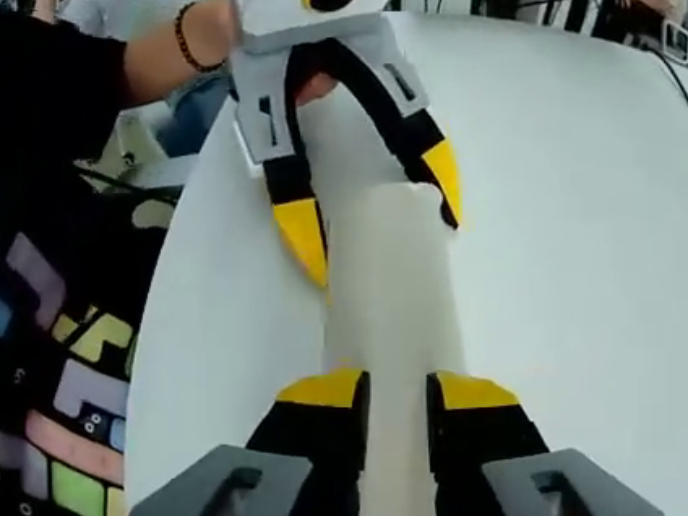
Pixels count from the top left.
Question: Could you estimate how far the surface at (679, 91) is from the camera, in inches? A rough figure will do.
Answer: Roughly 10 in.

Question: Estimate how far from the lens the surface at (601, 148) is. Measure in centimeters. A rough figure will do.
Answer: It's about 21 cm away.

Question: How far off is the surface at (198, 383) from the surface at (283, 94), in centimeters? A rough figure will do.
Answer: Close to 15 cm.

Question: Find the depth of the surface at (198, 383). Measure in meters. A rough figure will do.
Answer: It's 0.16 m away.

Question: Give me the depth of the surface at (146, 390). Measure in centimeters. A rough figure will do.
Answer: Looks like 16 cm.

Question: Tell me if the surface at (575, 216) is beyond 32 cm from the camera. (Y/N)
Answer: N.

